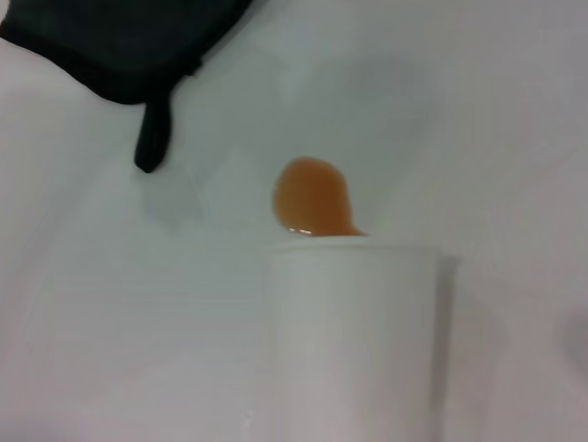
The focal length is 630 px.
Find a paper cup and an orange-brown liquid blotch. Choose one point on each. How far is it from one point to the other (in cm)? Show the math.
Paper cup: at (355, 300), depth ≈ 23.5 cm
Orange-brown liquid blotch: at (311, 201), depth ≈ 31.7 cm
Offset in the image plane ≈ 3.7 cm
Depth offset = 31.7 − 23.5 = 8.2 cm
Distance = √(offset in the image plane² + depth offset²) = √(3.7² + 8.2²) = 9.0 cm
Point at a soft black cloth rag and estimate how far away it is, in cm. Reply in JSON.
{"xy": [128, 15], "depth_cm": 35.3}
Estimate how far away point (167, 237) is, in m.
0.326
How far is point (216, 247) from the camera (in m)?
0.320
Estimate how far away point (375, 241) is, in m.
0.306
